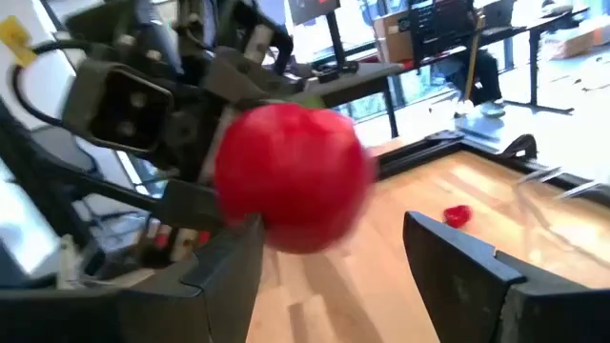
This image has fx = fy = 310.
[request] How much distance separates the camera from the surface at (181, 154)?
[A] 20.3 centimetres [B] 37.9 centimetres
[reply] A
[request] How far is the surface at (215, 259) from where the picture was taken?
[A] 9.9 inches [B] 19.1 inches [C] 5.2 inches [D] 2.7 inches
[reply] D
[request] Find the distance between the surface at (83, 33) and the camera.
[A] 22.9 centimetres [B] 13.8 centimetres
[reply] A
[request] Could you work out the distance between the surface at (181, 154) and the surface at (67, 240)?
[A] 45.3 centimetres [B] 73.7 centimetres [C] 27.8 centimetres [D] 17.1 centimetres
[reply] A
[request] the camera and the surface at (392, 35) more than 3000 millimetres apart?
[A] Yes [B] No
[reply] B
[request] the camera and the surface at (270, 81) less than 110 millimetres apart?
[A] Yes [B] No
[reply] B
